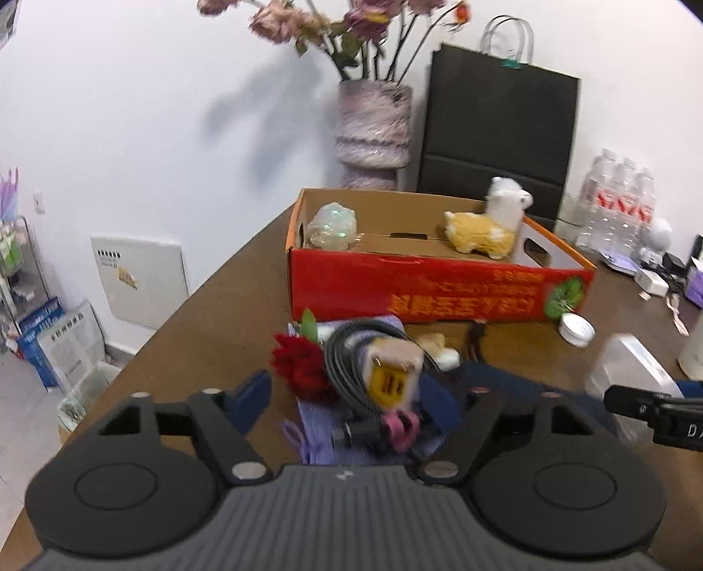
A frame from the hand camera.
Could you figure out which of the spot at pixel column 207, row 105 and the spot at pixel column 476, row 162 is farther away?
spot at pixel column 207, row 105
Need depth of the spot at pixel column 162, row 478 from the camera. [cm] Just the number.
5
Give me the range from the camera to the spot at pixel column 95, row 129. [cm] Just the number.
64
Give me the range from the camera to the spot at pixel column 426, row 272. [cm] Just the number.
26
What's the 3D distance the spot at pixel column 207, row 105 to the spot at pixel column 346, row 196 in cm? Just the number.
43
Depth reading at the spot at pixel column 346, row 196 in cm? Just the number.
45
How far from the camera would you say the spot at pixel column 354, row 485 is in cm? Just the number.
6
